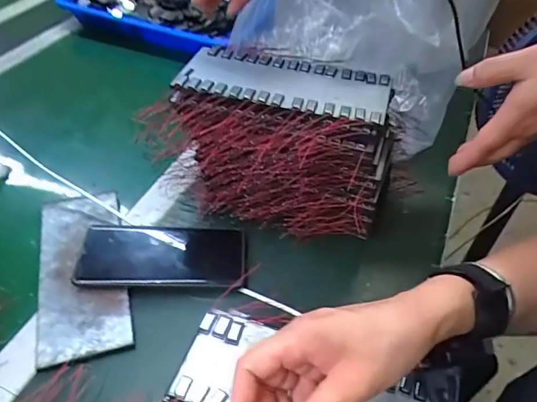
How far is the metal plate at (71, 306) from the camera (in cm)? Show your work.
Edges: (84, 197), (84, 357)
True size ≈ 16.2 cm
Size in pixels = 357 - 197 = 160 px
Focal length ≈ 450 px
Depth = focal length × true size / size in pixels = 450 × 16.2 / 160 = 45.6 cm
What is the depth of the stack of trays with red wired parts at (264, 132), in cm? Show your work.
Edges: (147, 135), (390, 135)
True size ≈ 26.4 cm
Size in pixels = 390 - 147 = 243 px
Depth = focal length × true size / size in pixels = 450 × 26.4 / 243 = 48.9 cm
